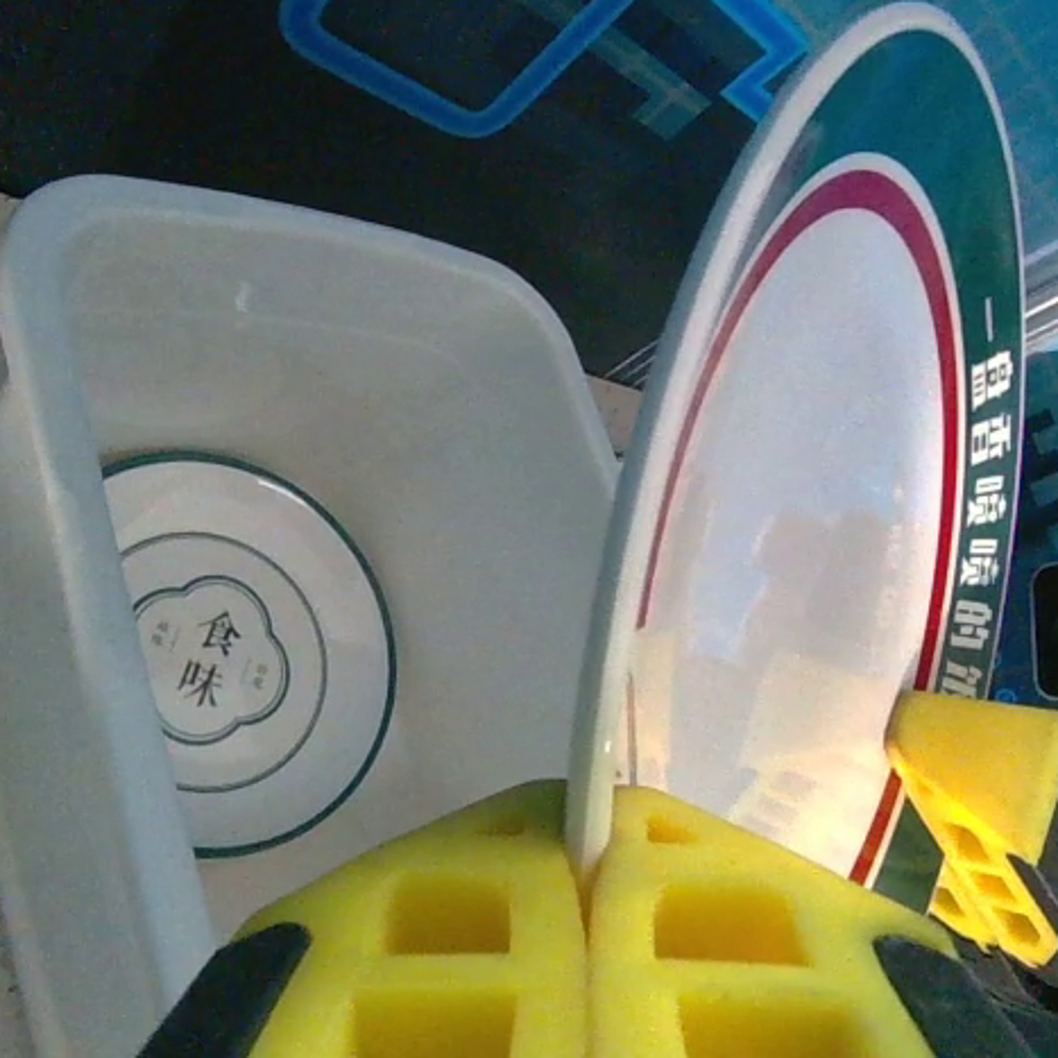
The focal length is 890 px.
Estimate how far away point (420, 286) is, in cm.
36.0
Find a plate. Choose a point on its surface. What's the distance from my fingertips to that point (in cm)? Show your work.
Where the fingertips would meet: at (587, 837), depth ≈ 9.3 cm
Plate: at (261, 615), depth ≈ 41.8 cm
Forward = object depth − fingertip depth = 41.8 − 9.3 = 32.5 cm
Right of the fingertips ≈ -15.0 cm
Down from the fingertips ≈ 1.4 cm
Straight-line distance = √(forward² + right² + down²) = √(32.5² + (-15.0)² + 1.4²) = 35.8 cm
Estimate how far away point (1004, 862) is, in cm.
18.4
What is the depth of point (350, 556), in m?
0.46
